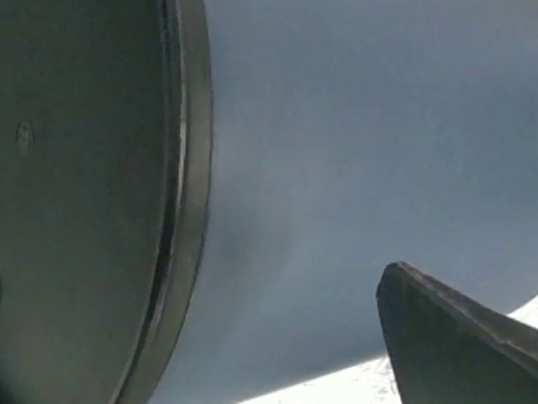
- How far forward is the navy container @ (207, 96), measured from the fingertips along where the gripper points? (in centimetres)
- about 3.0 centimetres
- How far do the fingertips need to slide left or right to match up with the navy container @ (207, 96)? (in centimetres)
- right 0.5 centimetres
